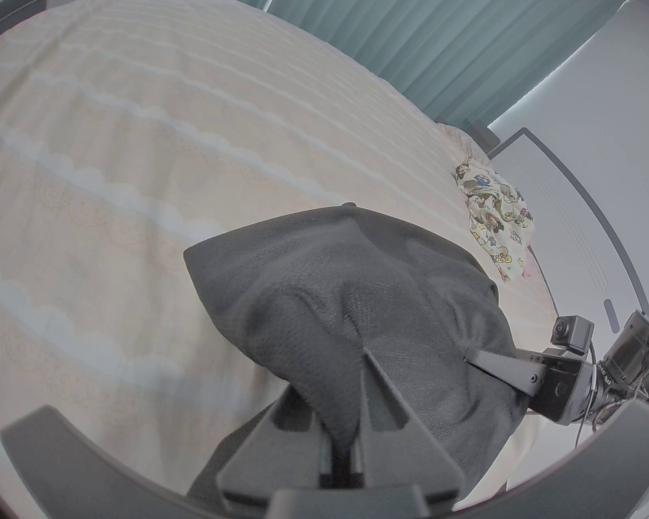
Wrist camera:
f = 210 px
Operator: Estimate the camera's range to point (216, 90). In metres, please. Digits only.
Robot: 0.163
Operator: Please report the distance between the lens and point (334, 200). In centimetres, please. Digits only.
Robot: 18.0
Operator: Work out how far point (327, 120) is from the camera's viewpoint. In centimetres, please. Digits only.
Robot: 24.7
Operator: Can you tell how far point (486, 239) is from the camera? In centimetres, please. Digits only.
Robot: 34.9
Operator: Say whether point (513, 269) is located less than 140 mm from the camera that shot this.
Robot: No.
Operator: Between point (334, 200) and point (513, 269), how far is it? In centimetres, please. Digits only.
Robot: 42.1
